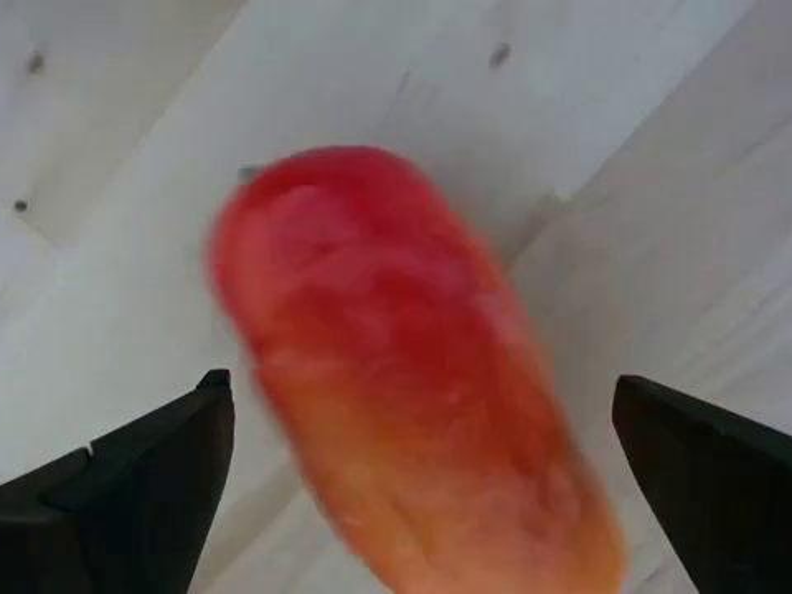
the mango near (403, 363) vertical offset from gripper line, end-effector frame = 1.0 centimetres up
the mango near (403, 363) sideways distance from gripper = 0.5 centimetres to the left
